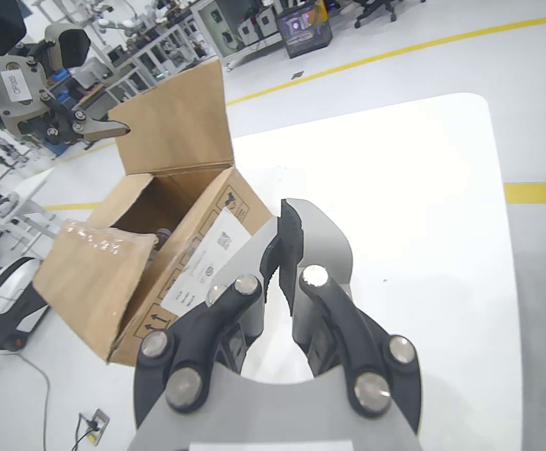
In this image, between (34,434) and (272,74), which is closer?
(34,434)

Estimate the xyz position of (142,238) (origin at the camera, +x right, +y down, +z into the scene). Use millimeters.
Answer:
(-136, 14, 262)

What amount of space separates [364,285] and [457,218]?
0.478 feet

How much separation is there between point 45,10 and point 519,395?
7.388m

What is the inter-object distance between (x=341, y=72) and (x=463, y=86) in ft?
3.321

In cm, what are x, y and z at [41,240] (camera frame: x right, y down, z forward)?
(-277.3, 17.7, 296.1)

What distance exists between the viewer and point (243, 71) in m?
3.197

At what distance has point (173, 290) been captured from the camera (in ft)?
0.846

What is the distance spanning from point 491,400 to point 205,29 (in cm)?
423.4

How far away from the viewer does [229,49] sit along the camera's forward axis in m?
3.340

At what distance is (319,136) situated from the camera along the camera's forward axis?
53.9 centimetres

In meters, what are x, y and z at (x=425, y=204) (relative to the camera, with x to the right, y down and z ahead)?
(0.209, -0.028, 0.330)

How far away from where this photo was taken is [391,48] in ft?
6.085

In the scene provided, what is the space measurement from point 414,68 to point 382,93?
304mm

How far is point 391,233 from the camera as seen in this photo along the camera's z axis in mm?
332

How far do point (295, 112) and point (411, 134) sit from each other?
1699mm

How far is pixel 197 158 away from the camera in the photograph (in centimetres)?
36.6

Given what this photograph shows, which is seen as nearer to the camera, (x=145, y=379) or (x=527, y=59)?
(x=145, y=379)

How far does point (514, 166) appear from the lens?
895mm

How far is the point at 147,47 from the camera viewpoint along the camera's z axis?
4.089 metres

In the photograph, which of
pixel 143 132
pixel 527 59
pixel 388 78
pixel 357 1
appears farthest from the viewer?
pixel 357 1

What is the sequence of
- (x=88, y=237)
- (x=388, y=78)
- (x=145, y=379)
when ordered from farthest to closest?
(x=388, y=78) → (x=88, y=237) → (x=145, y=379)
